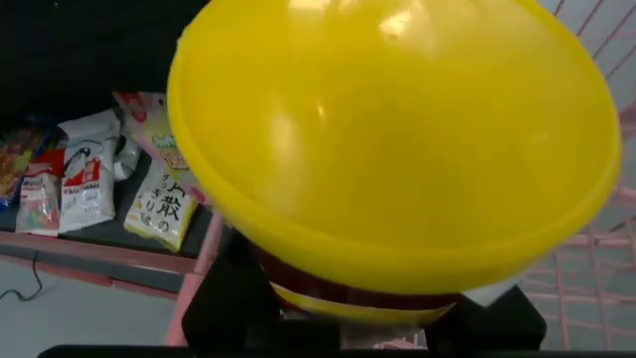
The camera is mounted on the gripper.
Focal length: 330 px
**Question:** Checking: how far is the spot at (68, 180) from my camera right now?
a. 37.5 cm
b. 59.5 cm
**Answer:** b. 59.5 cm

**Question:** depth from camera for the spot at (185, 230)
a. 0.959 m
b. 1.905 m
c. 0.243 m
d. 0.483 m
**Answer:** d. 0.483 m

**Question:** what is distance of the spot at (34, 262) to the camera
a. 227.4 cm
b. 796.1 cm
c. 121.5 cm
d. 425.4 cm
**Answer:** c. 121.5 cm

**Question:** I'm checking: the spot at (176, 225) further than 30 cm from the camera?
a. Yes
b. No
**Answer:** a. Yes

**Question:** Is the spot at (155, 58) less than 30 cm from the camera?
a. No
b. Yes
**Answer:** a. No

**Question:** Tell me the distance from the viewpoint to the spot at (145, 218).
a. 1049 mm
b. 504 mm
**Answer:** b. 504 mm

